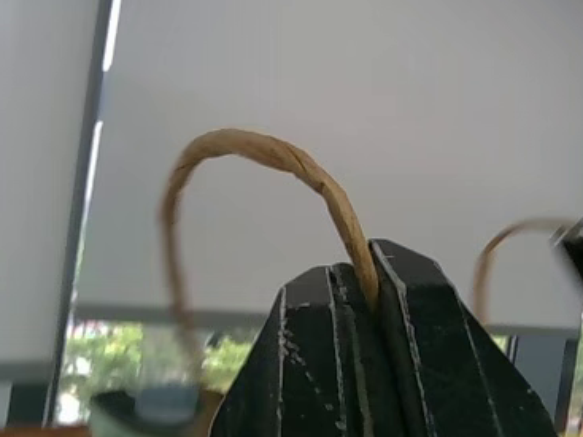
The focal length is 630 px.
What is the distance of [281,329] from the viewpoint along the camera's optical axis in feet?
0.235

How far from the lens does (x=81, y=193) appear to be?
0.837 m

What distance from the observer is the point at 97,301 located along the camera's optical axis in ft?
2.839

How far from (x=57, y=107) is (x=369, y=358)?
2.732ft

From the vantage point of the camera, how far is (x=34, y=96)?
31.79 inches

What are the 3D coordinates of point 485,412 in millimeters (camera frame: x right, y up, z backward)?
(19, -19, -60)

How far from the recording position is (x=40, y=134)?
0.811m

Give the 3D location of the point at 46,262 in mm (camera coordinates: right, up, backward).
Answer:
(-322, -59, -820)

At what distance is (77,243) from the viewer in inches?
33.08

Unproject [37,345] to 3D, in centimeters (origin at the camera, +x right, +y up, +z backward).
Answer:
(-33.5, -16.8, -81.4)

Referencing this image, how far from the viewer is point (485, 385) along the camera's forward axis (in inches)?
2.47

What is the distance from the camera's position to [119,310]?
2.882ft

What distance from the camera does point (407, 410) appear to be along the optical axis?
6.1cm
